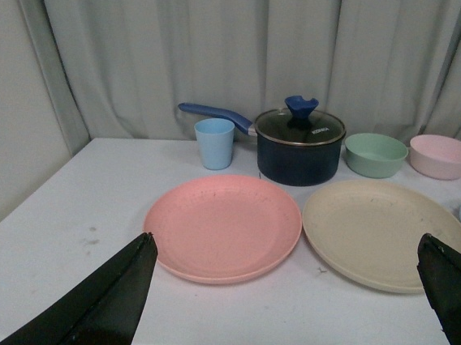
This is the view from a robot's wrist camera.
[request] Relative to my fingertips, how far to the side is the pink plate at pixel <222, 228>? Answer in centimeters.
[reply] 4.9 centimeters left
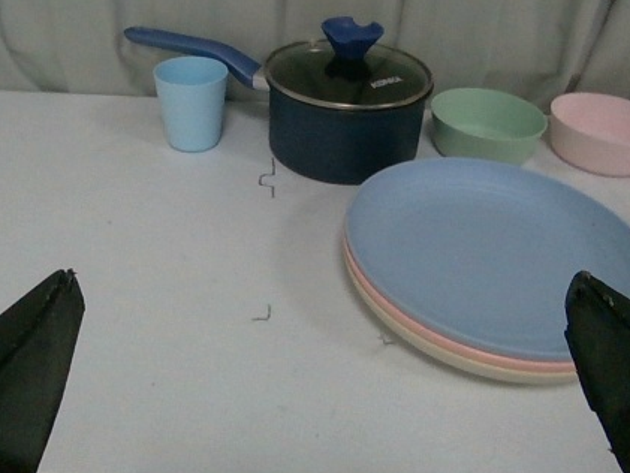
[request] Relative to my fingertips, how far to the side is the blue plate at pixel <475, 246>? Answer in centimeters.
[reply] 17.1 centimeters right
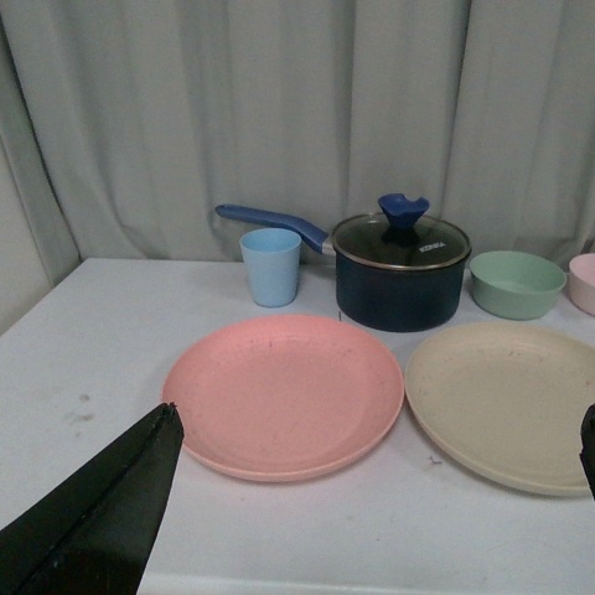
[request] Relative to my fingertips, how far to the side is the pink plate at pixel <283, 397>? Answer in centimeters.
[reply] 4.9 centimeters left
